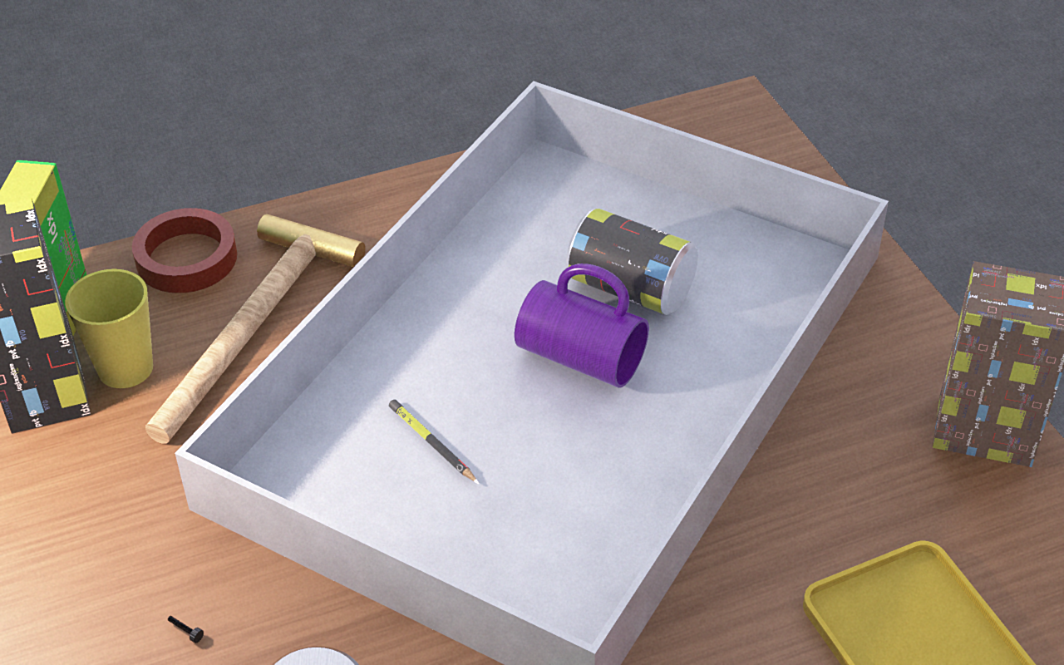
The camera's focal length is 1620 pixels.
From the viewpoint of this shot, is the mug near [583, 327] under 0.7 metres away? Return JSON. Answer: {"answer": false}
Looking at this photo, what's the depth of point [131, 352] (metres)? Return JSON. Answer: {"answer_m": 1.5}
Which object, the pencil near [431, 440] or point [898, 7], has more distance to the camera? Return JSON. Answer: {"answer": "point [898, 7]"}
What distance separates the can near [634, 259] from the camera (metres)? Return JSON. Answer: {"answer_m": 1.5}
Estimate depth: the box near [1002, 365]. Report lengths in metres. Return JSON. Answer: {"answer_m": 1.4}
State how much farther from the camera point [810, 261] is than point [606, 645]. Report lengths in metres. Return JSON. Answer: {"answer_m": 0.4}
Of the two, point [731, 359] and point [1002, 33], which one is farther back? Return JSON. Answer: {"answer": "point [1002, 33]"}
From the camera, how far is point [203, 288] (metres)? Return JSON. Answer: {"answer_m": 1.6}
